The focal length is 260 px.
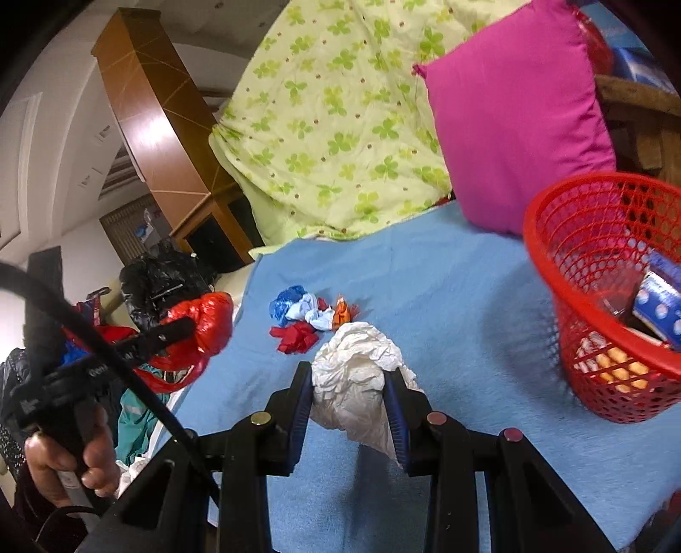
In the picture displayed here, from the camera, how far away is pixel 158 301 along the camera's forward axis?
796mm

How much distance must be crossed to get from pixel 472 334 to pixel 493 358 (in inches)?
1.84

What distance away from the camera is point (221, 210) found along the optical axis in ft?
3.446

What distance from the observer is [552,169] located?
212 millimetres

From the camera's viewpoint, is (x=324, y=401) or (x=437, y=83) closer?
(x=324, y=401)

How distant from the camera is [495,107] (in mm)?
240

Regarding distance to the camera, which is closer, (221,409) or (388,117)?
(221,409)

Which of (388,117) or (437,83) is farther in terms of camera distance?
(388,117)

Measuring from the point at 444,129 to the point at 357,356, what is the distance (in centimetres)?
45.7

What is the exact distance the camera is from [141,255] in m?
0.985

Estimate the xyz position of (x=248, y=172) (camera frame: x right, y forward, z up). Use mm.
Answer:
(-429, 1007, 563)

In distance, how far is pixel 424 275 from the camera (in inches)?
16.64

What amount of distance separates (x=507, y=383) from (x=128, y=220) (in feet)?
17.227

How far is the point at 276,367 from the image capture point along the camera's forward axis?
441mm

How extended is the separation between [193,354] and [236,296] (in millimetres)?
769

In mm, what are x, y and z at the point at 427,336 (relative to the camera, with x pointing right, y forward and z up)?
(102, 312, -46)

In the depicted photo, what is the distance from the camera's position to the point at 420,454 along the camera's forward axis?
2.56 inches
